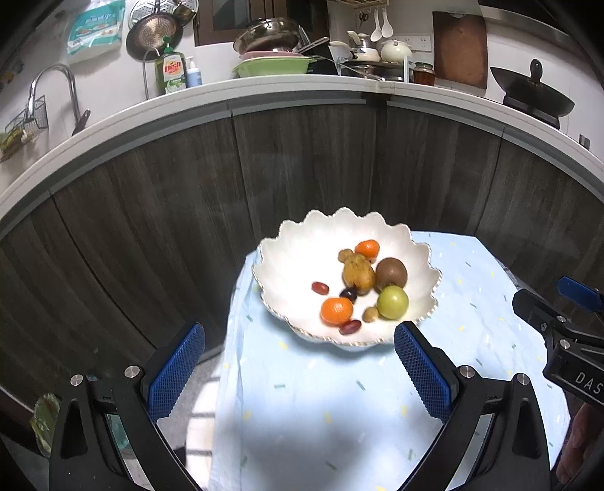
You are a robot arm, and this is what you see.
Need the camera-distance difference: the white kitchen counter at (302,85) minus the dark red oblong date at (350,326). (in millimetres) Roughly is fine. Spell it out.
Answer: one hundred millimetres
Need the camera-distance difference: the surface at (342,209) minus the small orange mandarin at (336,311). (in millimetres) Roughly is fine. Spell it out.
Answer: one hundred forty millimetres
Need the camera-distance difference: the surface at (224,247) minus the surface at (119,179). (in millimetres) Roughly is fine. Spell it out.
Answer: two hundred twenty-five millimetres
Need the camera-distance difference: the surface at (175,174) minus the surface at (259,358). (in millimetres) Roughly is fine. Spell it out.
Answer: eighty-nine millimetres
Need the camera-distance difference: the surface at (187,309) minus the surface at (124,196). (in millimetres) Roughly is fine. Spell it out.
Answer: two hundred twenty-five millimetres
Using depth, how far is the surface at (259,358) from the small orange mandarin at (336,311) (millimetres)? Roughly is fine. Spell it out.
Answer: one hundred twenty-four millimetres
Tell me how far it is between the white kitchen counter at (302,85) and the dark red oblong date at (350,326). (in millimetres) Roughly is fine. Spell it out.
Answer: four hundred eighty millimetres
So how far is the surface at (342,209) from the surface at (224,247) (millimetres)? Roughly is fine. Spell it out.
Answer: two hundred eighty-nine millimetres
